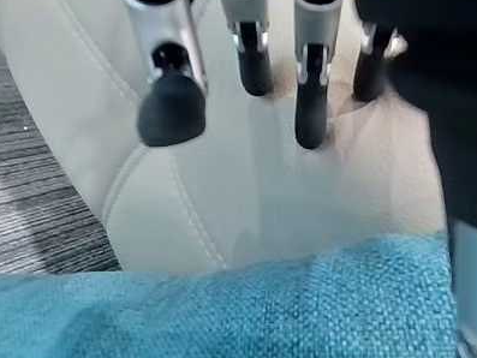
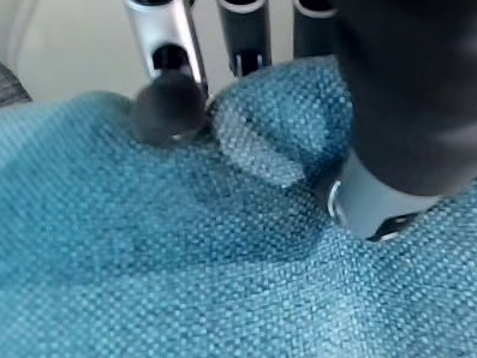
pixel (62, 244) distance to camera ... 124 mm
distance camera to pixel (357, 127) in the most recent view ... 73 mm
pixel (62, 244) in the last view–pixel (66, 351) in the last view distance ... 32 mm
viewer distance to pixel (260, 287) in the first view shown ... 130 mm
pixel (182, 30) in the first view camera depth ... 117 mm
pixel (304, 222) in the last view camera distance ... 111 mm
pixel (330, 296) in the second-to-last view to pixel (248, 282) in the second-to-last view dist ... 32 mm
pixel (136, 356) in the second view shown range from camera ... 112 mm
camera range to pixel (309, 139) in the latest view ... 110 mm
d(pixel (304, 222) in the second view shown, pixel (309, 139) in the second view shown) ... 25 mm
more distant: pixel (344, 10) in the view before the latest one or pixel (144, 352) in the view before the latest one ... Pixel (344, 10) in the view before the latest one
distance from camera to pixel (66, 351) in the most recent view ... 116 mm
